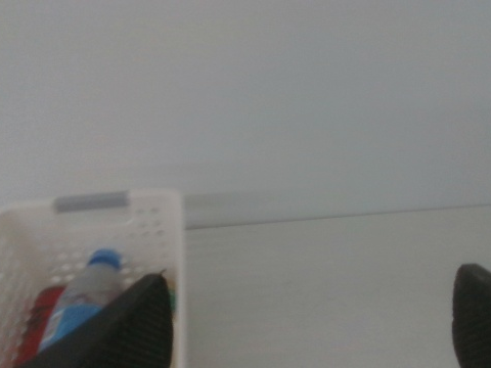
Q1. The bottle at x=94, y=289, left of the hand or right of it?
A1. left

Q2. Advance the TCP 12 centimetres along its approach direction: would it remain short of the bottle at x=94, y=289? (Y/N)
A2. Y

